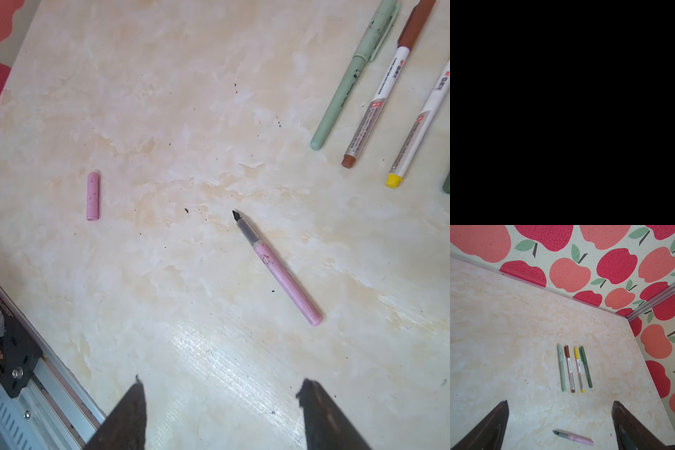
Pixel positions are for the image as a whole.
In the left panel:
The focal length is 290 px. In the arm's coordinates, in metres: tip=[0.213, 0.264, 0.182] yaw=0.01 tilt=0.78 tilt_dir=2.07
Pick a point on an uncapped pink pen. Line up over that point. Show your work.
Uncapped pink pen: pixel (279, 269)
Where the gripper would land: (304, 334)
Gap right in the image ~ -0.015 m
Gap up in the image ~ 0.051 m
Image right, in the arm's axes = (cos(yaw), sin(yaw)) = (cos(0.01), sin(0.01)) = (1.000, 0.010)
Image up, in the arm's axes = (-sin(yaw), cos(yaw)) = (-0.010, 1.000)
Move = gap right * image right + gap up * image up = -0.015 * (1.000, 0.010) + 0.051 * (-0.010, 1.000) = (-0.016, 0.051) m
Goal = tip + move = (0.213, 0.264) + (-0.016, 0.051) = (0.197, 0.315) m
Distance to move = sqrt((-0.016)**2 + 0.051**2) = 0.053 m
Lined up to begin with (within 0.02 m)? 0.053 >= 0.02, so no
